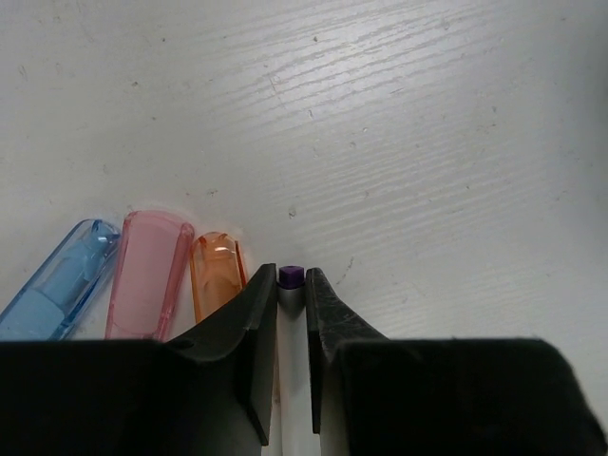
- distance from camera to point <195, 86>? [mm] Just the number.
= 152
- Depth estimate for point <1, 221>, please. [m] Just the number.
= 0.155
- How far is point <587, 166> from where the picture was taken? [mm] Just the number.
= 160
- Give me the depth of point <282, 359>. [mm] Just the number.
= 157
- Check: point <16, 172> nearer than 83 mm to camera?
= no
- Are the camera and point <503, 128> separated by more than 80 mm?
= yes
